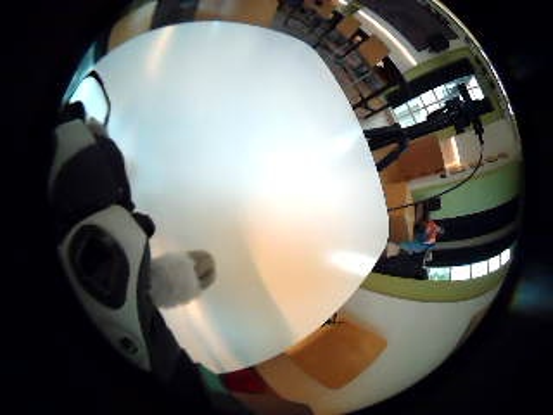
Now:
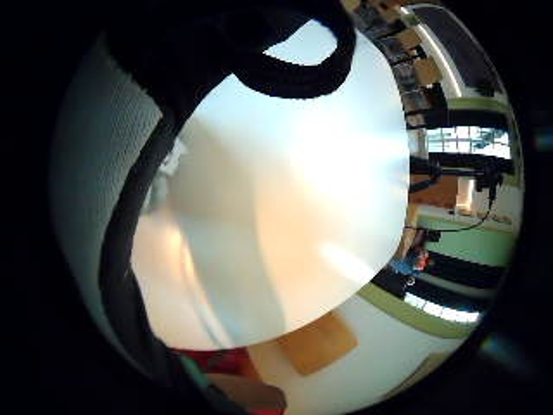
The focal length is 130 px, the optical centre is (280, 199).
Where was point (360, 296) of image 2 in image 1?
[376, 293]
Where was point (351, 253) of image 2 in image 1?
[293, 263]
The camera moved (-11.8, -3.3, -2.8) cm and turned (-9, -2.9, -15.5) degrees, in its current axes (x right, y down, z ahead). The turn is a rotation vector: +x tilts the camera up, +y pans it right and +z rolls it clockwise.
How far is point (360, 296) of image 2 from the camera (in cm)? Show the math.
Match in image 1: (376, 293)
Lens distortion: too large to triangulate
Depth by eye ≈ 86.8 cm
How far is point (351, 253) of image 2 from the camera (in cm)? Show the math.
Match in image 1: (293, 263)
Lens distortion: too large to triangulate
Depth by eye ≈ 20.0 cm
